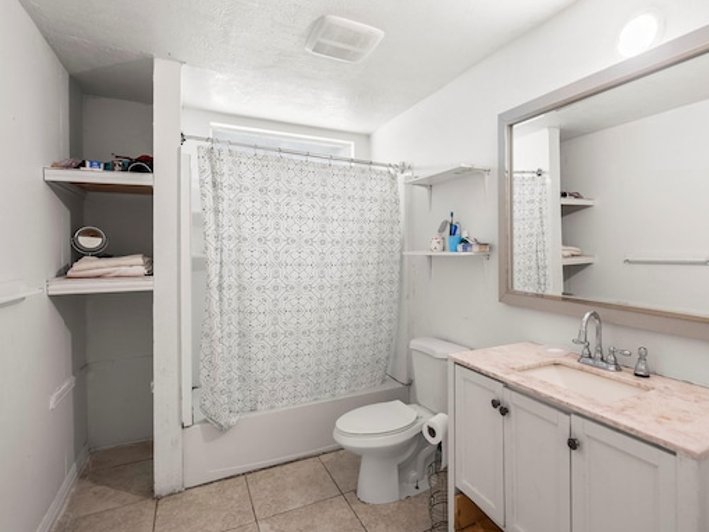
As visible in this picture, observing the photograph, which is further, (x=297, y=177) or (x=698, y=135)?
(x=297, y=177)

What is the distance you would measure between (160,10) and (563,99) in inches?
70.0

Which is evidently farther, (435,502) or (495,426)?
(435,502)

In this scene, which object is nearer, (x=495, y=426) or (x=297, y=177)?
(x=495, y=426)

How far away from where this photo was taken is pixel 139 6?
1.76m

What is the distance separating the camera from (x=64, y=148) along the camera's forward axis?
2404 mm

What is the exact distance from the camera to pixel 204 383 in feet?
7.87

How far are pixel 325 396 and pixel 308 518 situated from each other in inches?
30.8

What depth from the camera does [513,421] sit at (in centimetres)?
136

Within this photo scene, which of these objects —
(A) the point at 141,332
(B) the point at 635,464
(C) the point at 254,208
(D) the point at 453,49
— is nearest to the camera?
(B) the point at 635,464

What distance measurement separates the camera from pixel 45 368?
2055mm

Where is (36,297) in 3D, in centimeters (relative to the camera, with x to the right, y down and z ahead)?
(-142, 14, 196)

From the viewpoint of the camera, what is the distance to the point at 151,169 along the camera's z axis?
2319mm

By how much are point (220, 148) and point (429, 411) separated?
197 centimetres

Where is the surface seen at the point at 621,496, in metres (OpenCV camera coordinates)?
(0.70, 0.60, 1.00)

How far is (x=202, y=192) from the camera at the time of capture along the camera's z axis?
7.70 ft

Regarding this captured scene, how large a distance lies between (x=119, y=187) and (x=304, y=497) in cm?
205

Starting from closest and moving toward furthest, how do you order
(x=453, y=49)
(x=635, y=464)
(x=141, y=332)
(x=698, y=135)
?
1. (x=635, y=464)
2. (x=698, y=135)
3. (x=453, y=49)
4. (x=141, y=332)

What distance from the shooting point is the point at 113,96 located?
111 inches

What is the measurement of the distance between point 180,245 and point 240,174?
1.74 feet

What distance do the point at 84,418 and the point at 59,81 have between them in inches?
80.4

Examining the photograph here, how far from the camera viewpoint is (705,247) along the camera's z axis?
1.17 metres

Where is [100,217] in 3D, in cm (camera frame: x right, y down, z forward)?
(-166, -32, 281)
